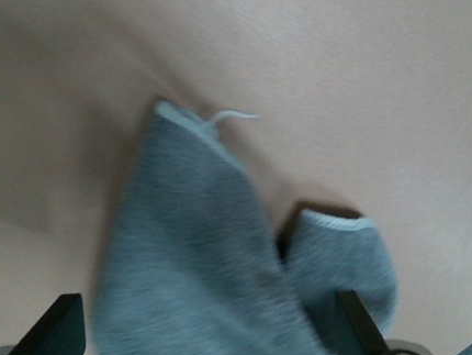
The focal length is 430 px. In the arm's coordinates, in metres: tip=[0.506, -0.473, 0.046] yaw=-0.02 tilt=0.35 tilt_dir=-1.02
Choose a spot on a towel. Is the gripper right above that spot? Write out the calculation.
Towel: pixel (201, 321)
Spot straight below the gripper: (196, 223)
Error right in the picture ~ -0.001 m
Error up in the picture ~ -0.061 m
Picture right, in the arm's axes = (cos(yaw), sin(yaw)) = (cos(-0.02), sin(-0.02)) = (1.000, -0.020)
Picture up, in the arm's axes = (-sin(yaw), cos(yaw)) = (0.020, 1.000)
Move = error right * picture right + error up * picture up = -0.001 * (1.000, -0.020) + (-0.061) * (0.020, 1.000) = (-0.002, -0.061) m
New position = tip + move = (0.506, -0.473) + (-0.002, -0.061) = (0.504, -0.534) m
Distance to move = sqrt((-0.002)**2 + (-0.061)**2) = 0.061 m
Lined up (within 0.02 m)? 0.061 >= 0.02, so no
